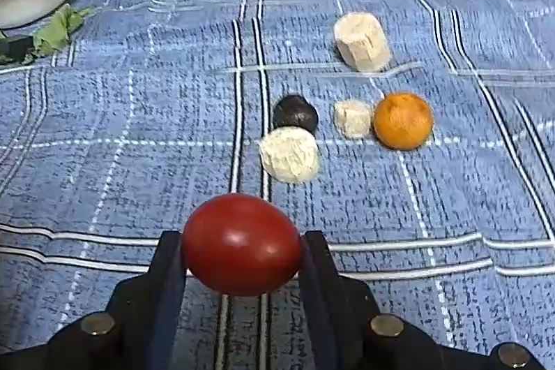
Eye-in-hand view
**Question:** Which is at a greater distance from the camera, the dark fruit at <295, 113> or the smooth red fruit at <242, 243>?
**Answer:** The dark fruit

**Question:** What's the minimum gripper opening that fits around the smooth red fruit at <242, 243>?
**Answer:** 3.1 cm

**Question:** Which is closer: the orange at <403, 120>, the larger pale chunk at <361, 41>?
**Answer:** The orange

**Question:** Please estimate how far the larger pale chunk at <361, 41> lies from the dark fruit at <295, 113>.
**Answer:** 7.7 cm

